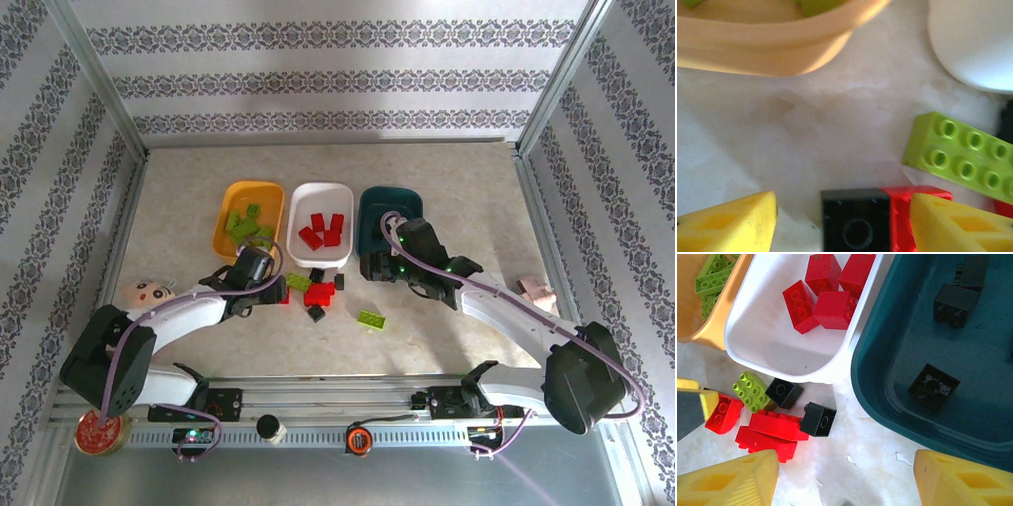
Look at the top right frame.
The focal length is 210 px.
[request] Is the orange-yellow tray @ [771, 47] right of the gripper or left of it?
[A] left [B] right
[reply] [A] left
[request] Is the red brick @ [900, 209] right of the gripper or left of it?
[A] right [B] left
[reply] [A] right
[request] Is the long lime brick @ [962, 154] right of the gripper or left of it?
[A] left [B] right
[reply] [B] right
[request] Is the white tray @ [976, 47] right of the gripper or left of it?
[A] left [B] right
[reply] [B] right
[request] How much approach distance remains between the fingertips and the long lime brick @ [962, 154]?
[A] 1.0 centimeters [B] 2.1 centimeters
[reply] [B] 2.1 centimeters
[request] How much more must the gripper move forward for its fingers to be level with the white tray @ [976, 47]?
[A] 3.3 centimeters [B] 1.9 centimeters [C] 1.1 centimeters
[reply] [A] 3.3 centimeters
